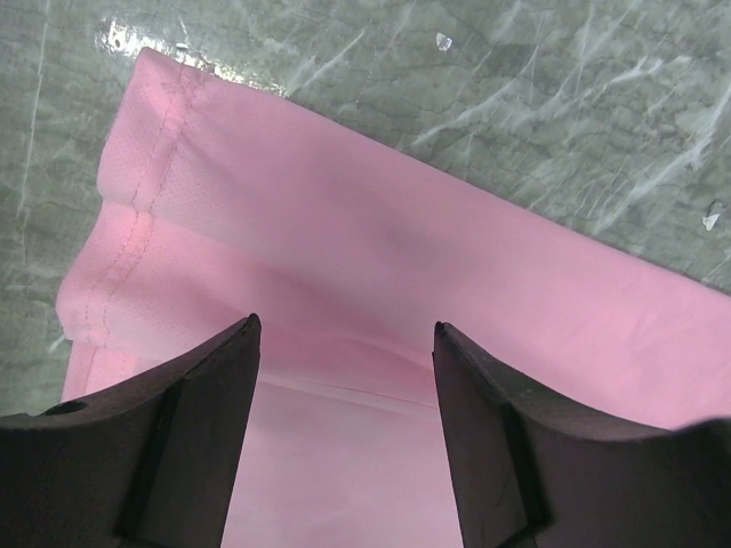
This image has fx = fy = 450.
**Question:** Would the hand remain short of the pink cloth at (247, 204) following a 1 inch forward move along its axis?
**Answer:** yes

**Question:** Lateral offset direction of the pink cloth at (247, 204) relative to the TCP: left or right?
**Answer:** From what I can see, left.

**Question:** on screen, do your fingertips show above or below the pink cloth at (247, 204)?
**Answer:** The fingertips appear below the pink cloth at (247, 204) in the shot.

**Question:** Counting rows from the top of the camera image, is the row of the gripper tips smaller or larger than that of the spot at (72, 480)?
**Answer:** The row number is smaller for the gripper tips.

